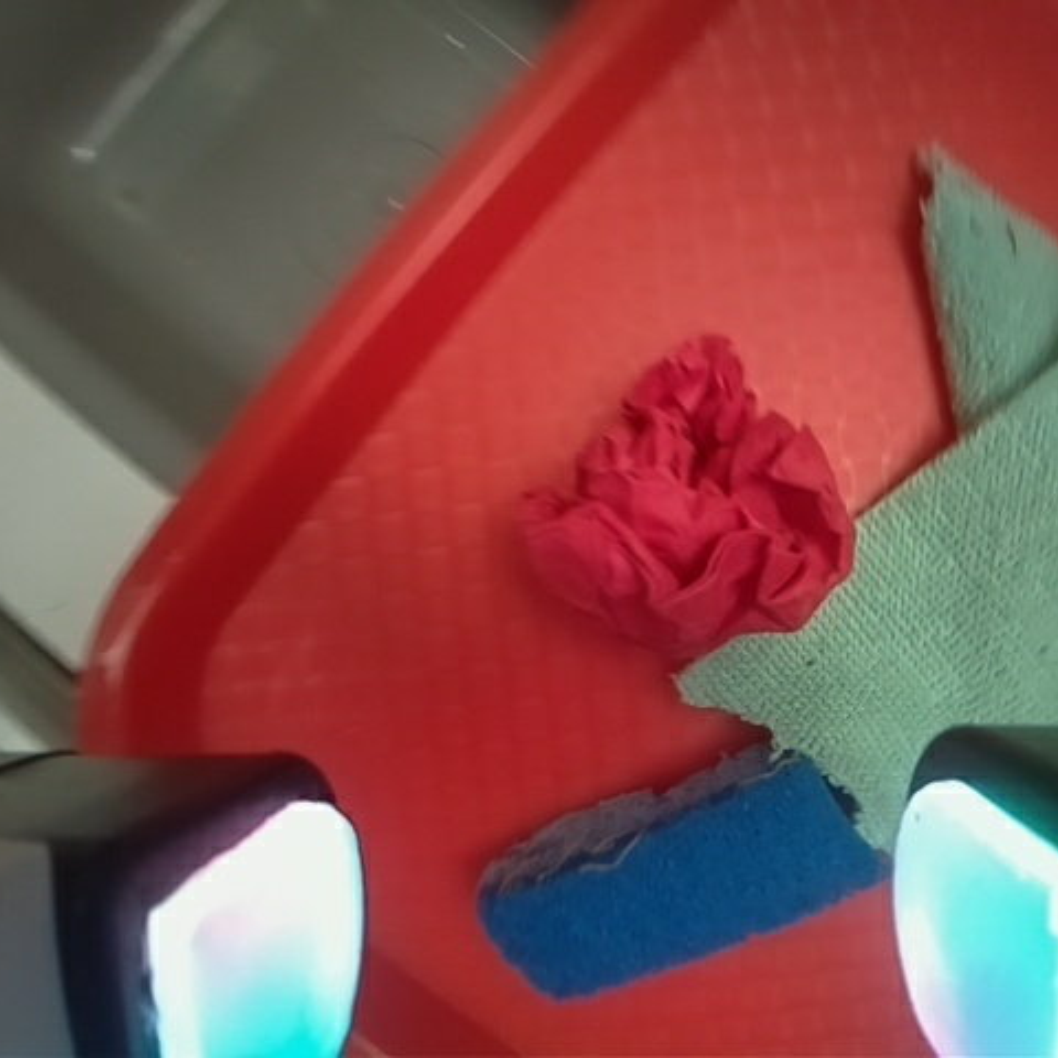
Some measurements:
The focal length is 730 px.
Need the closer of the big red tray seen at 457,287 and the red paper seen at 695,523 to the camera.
The red paper sits closer.
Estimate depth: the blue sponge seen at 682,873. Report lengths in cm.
13.9cm.
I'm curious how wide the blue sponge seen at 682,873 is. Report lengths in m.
Something like 0.033m.
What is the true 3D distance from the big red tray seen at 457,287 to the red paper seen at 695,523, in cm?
Just about 7.3cm.
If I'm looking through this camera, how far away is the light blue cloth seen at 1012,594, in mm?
Around 150mm.
